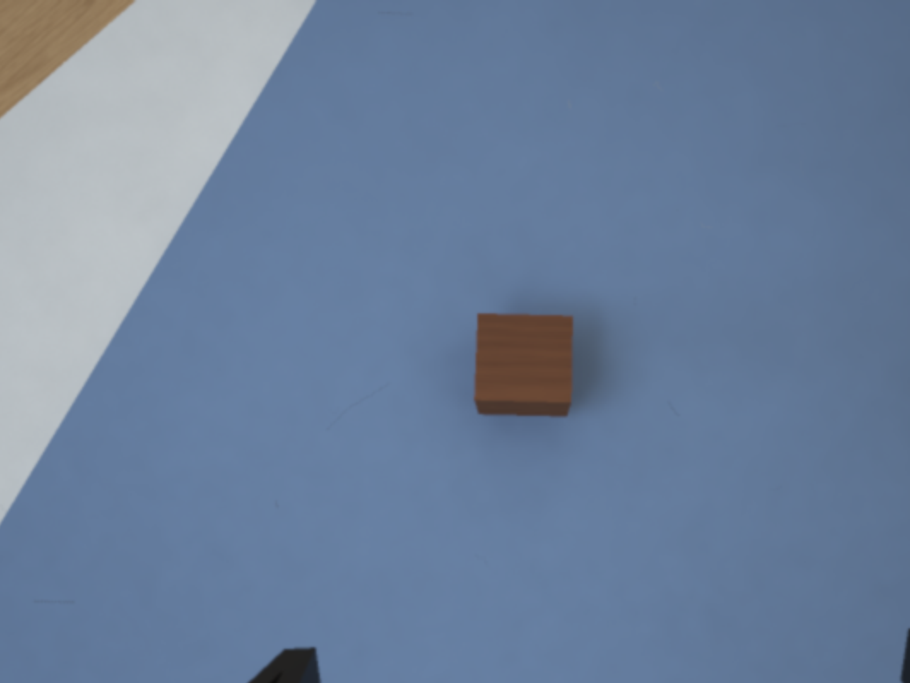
After a 20 centimetres push forward along its pointing axis, is the end effector still shy of the block seen at (524, 365)?
No

Would moving the gripper 20 centimetres in its pointing direction leave it still before the surface at (890, 468)?
No

If you want to line up with the block seen at (524, 365), is it a left or a right move?
Left

Quick one: lateral offset from the jaws to the surface at (890, 468)? No need to be exact.
Right: 10 centimetres

